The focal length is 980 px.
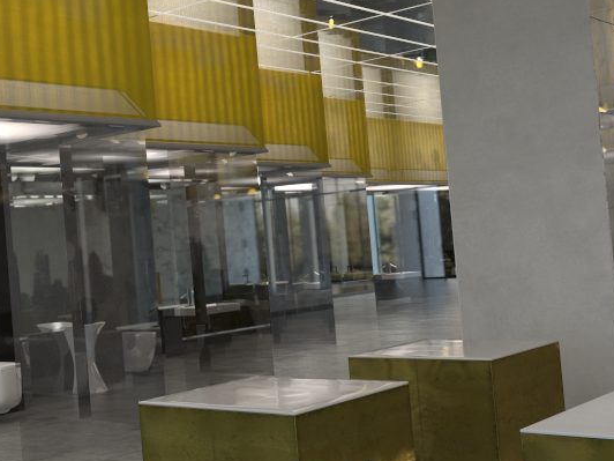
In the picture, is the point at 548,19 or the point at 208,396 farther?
the point at 548,19

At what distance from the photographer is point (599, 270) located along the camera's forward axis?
1173 centimetres

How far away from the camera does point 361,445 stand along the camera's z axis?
715 centimetres

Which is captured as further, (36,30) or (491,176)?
(491,176)

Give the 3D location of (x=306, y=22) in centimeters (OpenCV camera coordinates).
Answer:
(-4, -347, 1725)

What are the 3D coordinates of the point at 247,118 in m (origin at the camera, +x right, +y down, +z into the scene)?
(-1.00, -1.92, 17.38)

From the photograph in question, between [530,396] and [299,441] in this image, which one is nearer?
[299,441]

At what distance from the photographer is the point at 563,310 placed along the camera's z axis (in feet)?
39.1

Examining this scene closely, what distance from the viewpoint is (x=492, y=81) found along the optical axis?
1222 cm

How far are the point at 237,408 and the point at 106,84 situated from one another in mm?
6362

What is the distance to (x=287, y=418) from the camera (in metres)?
6.50

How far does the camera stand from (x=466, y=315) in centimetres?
1245

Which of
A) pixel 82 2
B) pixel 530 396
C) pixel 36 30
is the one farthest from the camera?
pixel 82 2

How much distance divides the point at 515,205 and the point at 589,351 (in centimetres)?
172

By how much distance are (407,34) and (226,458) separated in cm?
1382

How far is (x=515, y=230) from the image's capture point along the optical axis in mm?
12144

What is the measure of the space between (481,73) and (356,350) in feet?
32.6

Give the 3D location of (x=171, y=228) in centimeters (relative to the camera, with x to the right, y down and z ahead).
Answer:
(-285, -5, 2153)

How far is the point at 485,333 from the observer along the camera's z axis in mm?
12340

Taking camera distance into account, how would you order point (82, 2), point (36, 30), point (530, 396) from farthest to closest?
point (82, 2)
point (36, 30)
point (530, 396)

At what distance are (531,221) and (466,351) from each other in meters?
2.87

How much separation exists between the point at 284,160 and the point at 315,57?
218cm

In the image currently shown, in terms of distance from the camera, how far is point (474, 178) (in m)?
12.3
